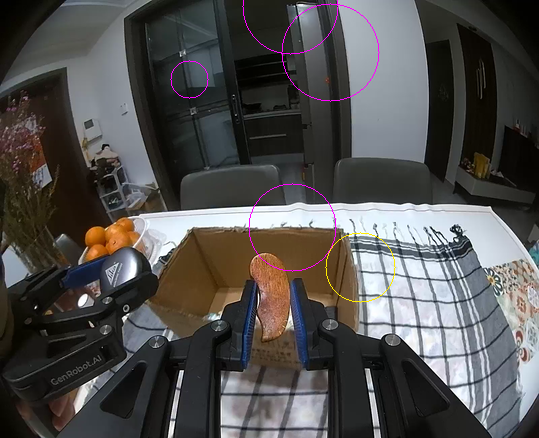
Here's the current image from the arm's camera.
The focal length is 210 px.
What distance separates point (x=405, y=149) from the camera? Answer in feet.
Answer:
That's 3.8ft.
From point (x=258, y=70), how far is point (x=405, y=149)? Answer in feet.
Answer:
Around 8.7ft.
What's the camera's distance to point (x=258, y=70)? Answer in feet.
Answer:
8.3ft, roughly.
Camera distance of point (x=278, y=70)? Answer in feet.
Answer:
Looks like 8.2ft.
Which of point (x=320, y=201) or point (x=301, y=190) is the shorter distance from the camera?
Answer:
Looks like point (x=320, y=201).
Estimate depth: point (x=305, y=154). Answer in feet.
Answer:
It's 5.1ft away.
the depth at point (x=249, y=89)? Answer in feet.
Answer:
Estimated at 9.4ft.
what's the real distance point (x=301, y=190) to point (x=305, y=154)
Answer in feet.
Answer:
Around 2.5ft, point to point.
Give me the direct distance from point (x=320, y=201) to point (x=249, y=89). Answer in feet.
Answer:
They're about 8.2ft apart.
